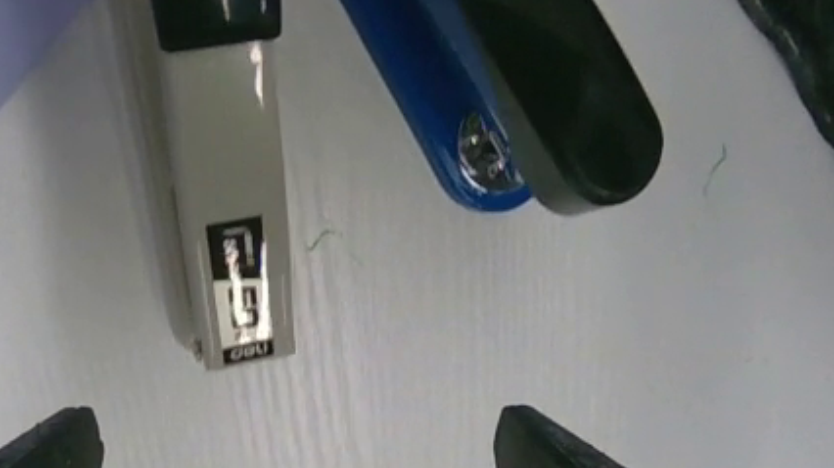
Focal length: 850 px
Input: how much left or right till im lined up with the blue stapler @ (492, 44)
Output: 4.3 centimetres to the right
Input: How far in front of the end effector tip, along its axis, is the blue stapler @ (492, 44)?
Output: 8.5 centimetres
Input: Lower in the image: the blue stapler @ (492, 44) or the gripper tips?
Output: the gripper tips
